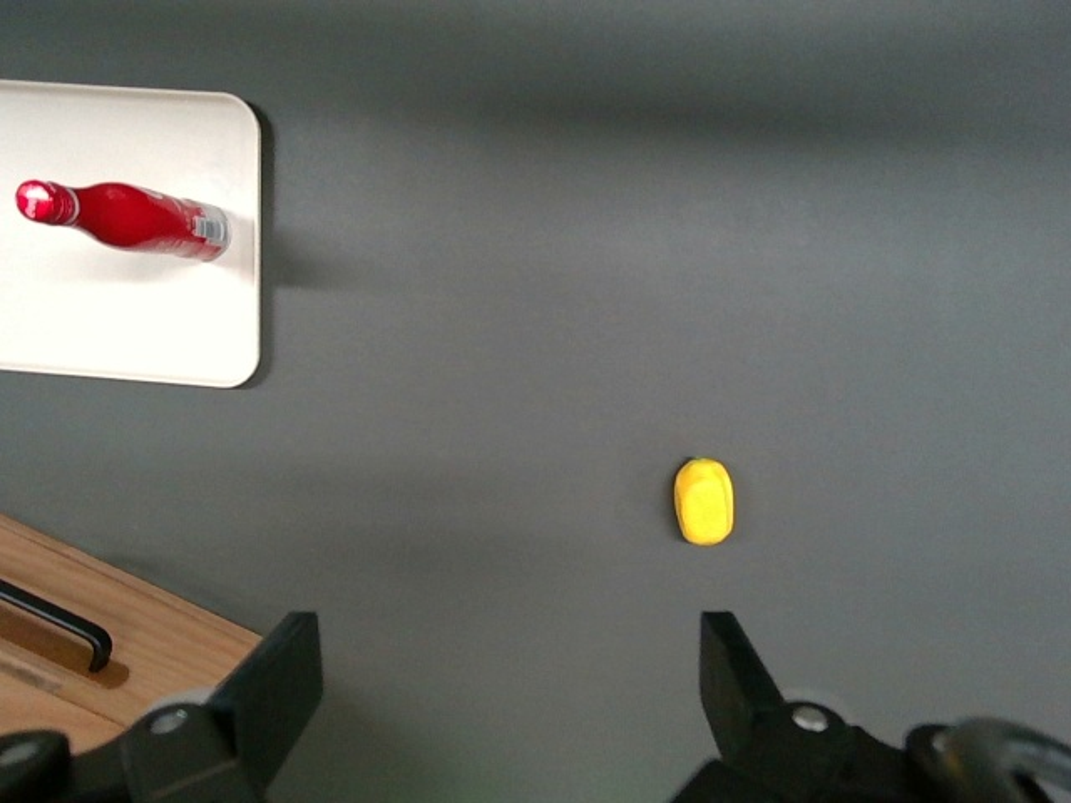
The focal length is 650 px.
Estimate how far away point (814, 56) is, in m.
0.546
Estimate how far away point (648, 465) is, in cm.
60.7
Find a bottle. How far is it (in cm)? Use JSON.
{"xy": [131, 218], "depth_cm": 47.5}
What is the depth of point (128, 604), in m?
0.613
